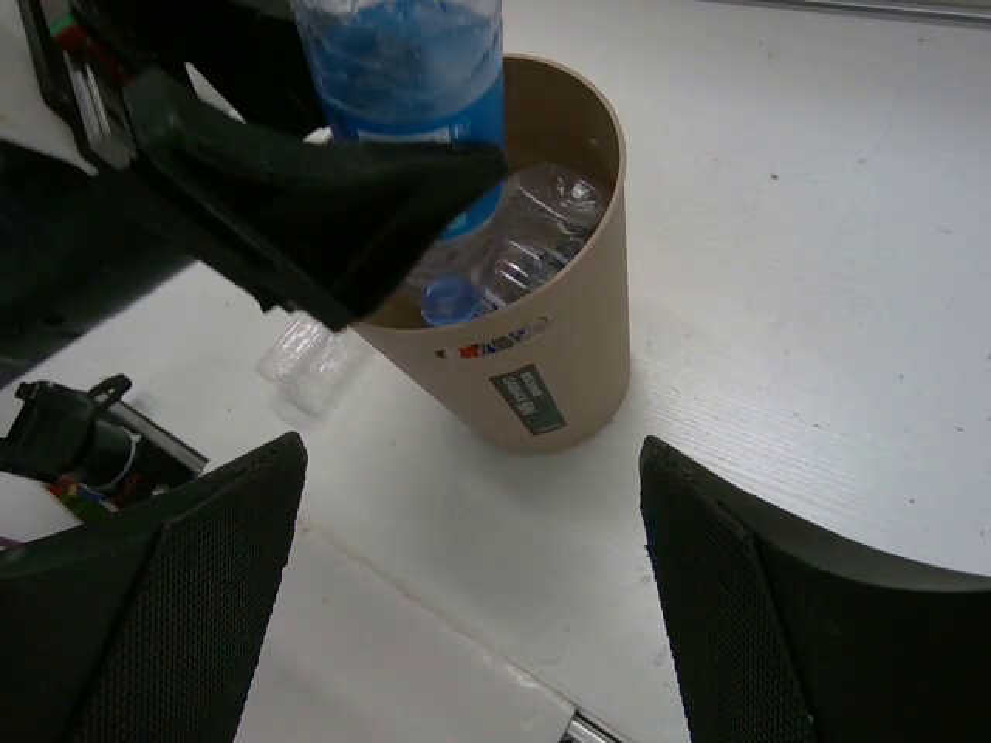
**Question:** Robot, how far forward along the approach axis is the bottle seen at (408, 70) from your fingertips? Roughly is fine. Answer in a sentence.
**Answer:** Counting only the direction the gripper points, the bottle seen at (408, 70) is ahead of the jaw tips by 11 centimeters.

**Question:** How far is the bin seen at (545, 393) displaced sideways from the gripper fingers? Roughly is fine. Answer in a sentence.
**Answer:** The side offset from the fingertips to the bin works out to 4 centimeters right.

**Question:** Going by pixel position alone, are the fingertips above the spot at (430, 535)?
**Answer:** Yes.

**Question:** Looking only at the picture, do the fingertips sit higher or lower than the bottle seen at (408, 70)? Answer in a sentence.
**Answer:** In the picture, the fingertips appear lower than the bottle seen at (408, 70).

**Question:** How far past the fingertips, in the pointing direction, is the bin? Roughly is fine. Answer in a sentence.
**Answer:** The axial distance from the jaws to the bin is 16 centimeters.

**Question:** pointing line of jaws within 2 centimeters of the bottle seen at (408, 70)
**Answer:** no

